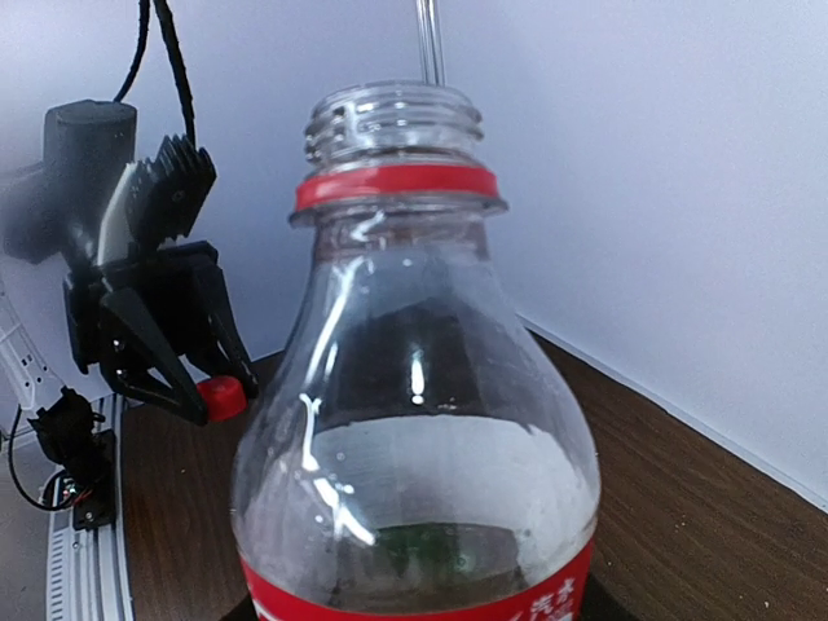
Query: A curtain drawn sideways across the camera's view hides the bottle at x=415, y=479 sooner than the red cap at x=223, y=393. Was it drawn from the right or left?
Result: Right
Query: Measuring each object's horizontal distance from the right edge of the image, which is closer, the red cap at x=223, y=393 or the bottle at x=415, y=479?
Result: The bottle
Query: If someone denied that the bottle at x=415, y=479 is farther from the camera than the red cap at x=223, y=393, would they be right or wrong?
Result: Right
